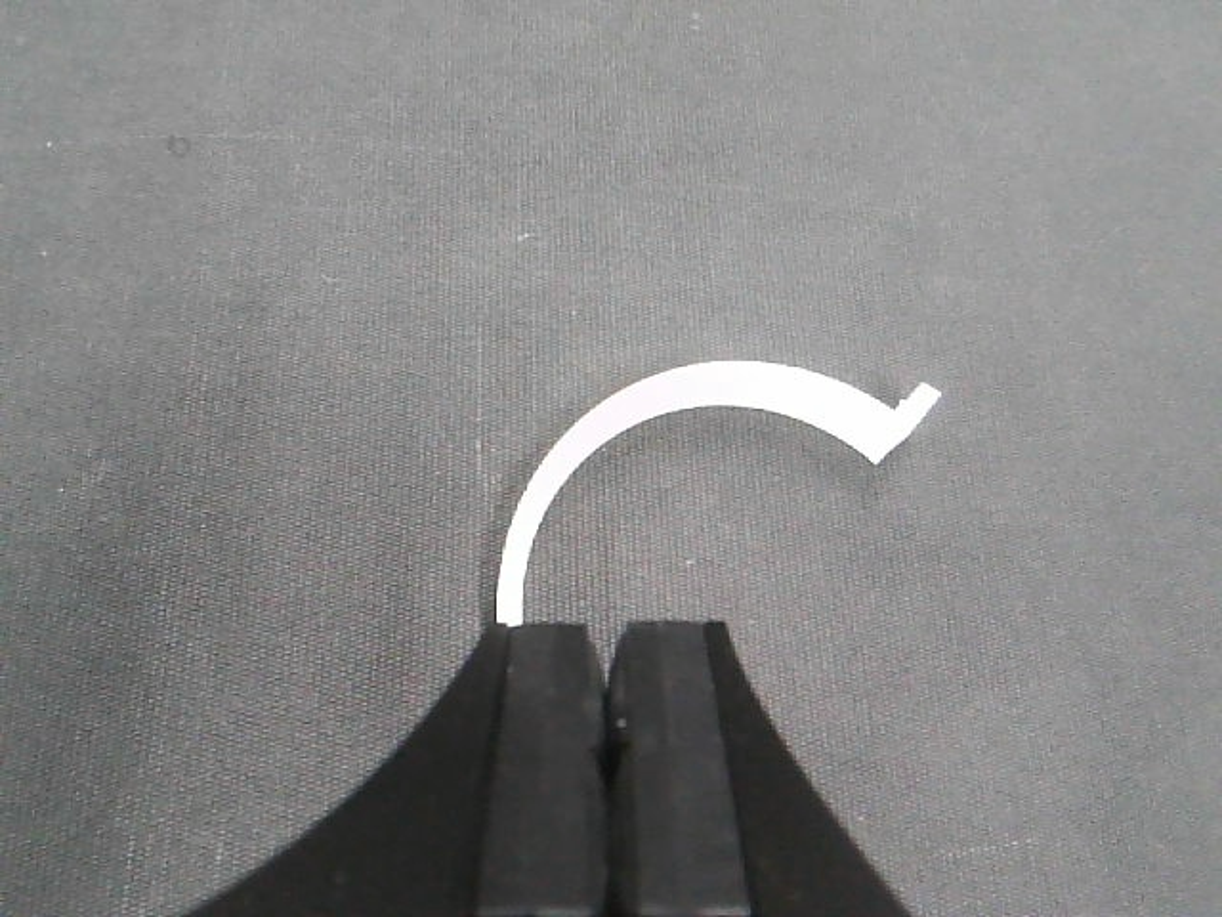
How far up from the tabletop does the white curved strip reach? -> As it sits, the white curved strip is 0.6 inches tall.
